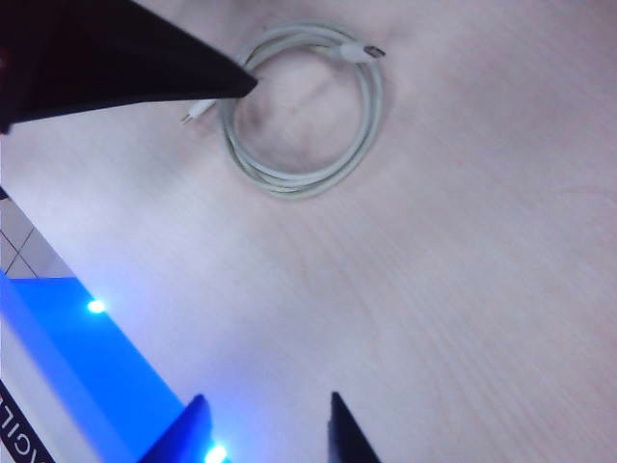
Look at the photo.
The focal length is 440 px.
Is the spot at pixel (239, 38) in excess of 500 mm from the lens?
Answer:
no
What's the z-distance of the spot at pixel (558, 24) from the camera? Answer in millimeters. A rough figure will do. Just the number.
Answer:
178
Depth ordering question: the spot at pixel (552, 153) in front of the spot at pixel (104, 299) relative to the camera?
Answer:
yes
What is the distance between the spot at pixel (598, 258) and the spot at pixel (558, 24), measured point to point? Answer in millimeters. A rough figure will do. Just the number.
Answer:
95
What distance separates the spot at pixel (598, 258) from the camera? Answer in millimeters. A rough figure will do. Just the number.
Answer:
175
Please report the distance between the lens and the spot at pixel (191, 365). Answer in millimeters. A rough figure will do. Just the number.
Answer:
237
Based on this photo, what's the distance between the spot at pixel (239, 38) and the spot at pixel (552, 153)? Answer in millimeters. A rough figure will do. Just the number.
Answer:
157
